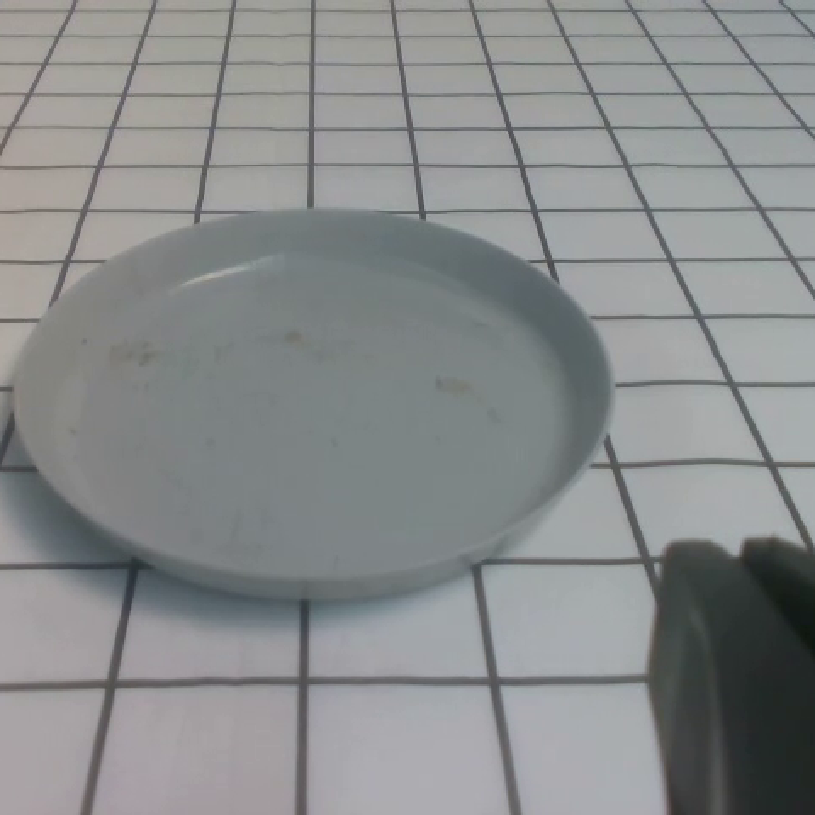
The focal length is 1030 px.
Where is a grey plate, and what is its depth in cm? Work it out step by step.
Position in the image: (316, 389)
Edges: (14, 405), (612, 405)
Size in the image = 612 − 14 = 598 px
True size ≈ 19.0 cm
Distance = focal length × true size ÷ size in the image = 1030 × 19.0 ÷ 598 = 32.7 cm
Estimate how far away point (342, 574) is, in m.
0.274
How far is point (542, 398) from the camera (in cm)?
35.4
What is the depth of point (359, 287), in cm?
40.8
